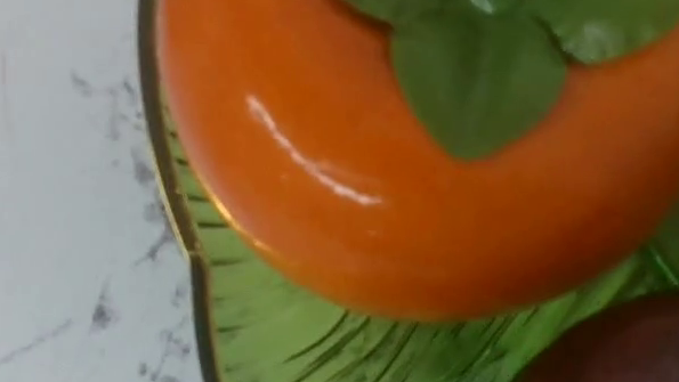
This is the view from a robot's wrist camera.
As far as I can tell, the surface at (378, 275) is 13.5 cm from the camera.
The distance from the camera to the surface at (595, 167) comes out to 13.0 cm.
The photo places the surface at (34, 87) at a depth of 21.7 cm.
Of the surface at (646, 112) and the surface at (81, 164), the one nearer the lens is the surface at (646, 112).
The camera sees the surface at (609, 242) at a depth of 13.7 cm.
